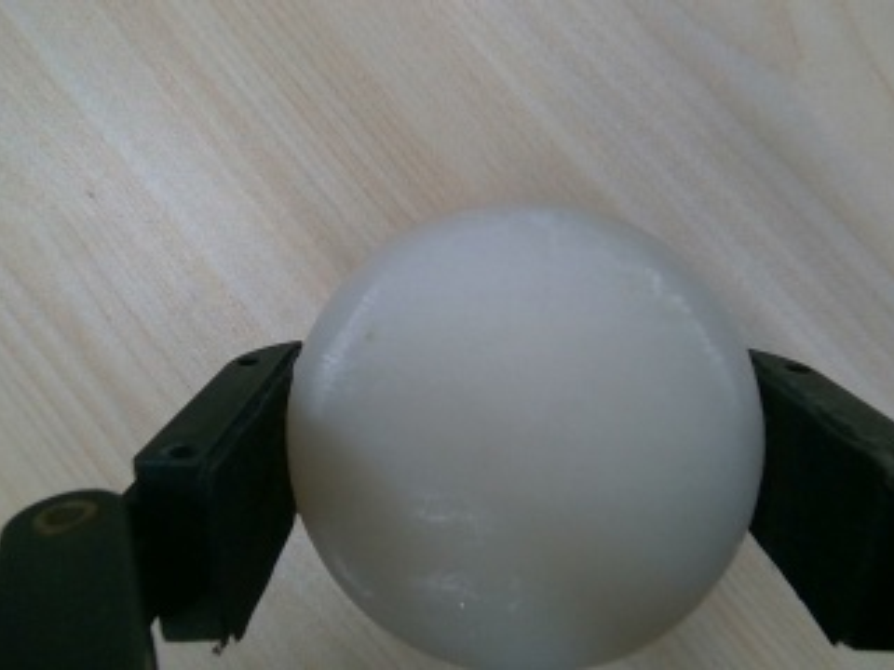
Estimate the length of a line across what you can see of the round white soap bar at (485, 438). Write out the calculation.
True span ≈ 6.2 cm
Edge pixels: (289, 438), (761, 438)
Apparent span = 761 − 289 = 472 px
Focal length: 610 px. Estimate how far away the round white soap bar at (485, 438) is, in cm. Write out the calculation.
Depth = focal length × true span / apparent span = 610 × 6.2 / 472 = 8.0 cm
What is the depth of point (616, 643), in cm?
7.9
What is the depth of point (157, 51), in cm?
14.1
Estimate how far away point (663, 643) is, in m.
0.143
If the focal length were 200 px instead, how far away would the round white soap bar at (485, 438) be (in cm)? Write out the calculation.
Depth = focal length × true span / apparent span = 200 × 6.2 / 472 = 2.6 cm
